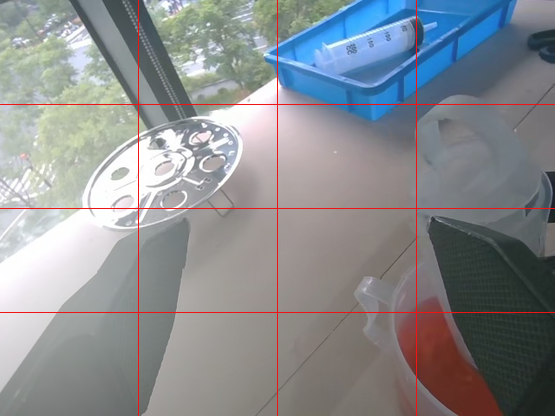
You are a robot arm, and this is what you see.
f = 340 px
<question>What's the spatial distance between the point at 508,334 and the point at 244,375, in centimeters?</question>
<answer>Approximately 22.3 centimetres.</answer>
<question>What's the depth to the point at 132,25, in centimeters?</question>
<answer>Approximately 50.5 centimetres.</answer>
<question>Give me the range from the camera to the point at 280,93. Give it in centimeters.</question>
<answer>Approximately 53.1 centimetres.</answer>
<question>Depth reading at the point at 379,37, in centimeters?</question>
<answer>Approximately 48.2 centimetres.</answer>
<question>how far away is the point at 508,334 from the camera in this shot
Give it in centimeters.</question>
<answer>Approximately 6.6 centimetres.</answer>
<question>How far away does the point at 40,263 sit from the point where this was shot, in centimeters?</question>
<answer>Approximately 39.9 centimetres.</answer>
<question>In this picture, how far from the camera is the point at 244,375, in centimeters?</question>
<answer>Approximately 25.3 centimetres.</answer>
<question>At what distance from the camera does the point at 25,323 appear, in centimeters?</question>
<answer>Approximately 34.0 centimetres.</answer>
